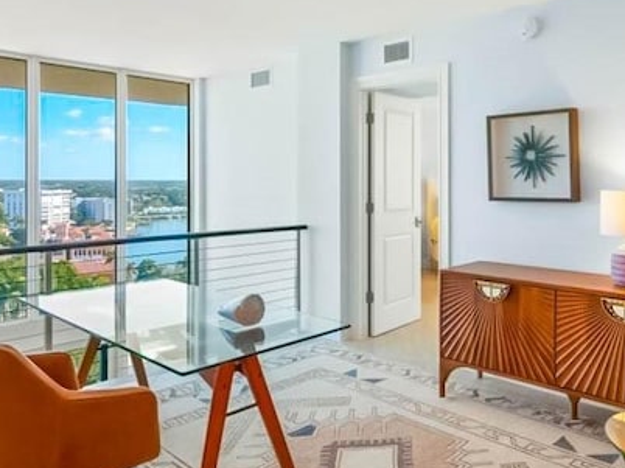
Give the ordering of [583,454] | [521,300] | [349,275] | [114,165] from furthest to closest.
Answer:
1. [114,165]
2. [349,275]
3. [521,300]
4. [583,454]

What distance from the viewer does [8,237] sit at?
5.54 metres

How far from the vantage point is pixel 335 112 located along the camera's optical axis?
5080mm

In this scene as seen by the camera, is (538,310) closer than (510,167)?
Yes

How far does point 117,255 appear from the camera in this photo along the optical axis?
600 cm

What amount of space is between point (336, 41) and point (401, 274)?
2069mm

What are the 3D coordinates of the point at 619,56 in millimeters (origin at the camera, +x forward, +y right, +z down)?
(3507, 1777, -1021)

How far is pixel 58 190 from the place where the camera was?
5.90m

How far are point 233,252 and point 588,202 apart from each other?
3764 millimetres

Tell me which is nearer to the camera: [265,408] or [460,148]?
[265,408]

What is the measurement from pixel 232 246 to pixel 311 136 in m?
1.70

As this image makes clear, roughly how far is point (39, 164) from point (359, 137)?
2.95 m

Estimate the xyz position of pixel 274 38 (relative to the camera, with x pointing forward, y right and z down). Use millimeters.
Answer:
(5014, -295, -1551)

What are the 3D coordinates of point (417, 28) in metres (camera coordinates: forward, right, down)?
(4.55, 0.78, -1.50)

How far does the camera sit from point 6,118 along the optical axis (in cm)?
561

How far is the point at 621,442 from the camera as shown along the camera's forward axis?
1.76m

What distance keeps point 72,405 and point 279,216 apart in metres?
4.26

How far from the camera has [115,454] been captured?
6.39 feet

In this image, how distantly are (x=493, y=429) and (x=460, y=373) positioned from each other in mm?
1011

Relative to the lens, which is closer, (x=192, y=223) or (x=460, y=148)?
(x=460, y=148)

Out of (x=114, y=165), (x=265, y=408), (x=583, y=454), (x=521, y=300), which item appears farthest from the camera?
(x=114, y=165)

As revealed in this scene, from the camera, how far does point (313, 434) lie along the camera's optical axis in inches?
125

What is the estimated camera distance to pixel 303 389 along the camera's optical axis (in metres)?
3.91
